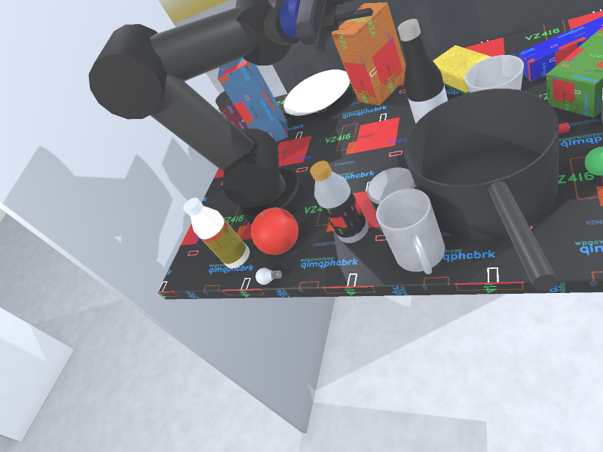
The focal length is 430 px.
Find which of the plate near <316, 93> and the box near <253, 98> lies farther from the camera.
plate
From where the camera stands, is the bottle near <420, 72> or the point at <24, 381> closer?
bottle near <420, 72>
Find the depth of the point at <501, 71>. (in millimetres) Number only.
762
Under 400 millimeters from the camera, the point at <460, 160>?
no
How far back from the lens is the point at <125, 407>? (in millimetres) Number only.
1914
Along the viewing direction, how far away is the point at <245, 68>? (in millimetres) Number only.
898
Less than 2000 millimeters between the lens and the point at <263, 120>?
yes
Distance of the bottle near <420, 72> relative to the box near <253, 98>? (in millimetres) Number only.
403
